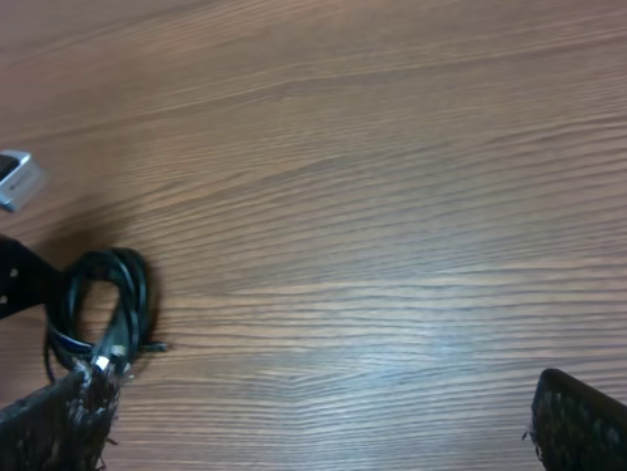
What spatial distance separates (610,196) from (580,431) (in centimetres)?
31.6

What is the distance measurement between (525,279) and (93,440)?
309 mm

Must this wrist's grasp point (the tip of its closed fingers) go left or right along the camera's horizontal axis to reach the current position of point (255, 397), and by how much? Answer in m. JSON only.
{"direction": "left", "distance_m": 0.049}

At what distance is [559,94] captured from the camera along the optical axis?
0.368 m

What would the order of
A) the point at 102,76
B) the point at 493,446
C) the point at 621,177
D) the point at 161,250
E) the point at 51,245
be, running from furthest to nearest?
the point at 102,76
the point at 51,245
the point at 161,250
the point at 621,177
the point at 493,446

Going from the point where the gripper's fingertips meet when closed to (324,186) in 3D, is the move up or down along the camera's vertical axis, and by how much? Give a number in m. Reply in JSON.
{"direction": "up", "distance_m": 0.079}

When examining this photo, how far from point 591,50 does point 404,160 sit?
0.662ft

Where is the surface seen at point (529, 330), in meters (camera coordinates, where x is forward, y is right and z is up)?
(0.303, 0.158, -0.069)

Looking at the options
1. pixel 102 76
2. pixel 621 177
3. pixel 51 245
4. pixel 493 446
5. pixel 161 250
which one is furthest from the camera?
pixel 102 76

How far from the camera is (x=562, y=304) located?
30.4 centimetres

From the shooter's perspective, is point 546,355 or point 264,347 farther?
point 264,347

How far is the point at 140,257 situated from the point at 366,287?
21.6 centimetres

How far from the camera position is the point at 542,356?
29.5 cm

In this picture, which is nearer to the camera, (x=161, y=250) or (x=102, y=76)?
(x=161, y=250)

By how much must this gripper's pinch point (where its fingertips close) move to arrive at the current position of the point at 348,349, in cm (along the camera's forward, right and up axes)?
(23.5, 2.4, -5.5)

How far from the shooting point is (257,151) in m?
0.422

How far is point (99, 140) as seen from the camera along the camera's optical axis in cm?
48.0

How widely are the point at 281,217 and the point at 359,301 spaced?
0.349 ft

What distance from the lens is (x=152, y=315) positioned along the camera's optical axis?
0.381 meters

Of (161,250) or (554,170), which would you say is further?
(161,250)

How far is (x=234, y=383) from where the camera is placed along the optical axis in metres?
0.341

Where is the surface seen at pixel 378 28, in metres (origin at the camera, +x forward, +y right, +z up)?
(0.446, 0.069, 0.221)

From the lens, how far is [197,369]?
353 mm

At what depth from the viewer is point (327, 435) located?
1.018ft

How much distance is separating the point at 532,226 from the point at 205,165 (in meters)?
0.307

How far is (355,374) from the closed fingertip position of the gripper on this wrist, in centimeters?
23.9

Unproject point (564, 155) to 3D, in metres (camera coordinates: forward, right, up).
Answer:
(0.346, 0.211, 0.068)
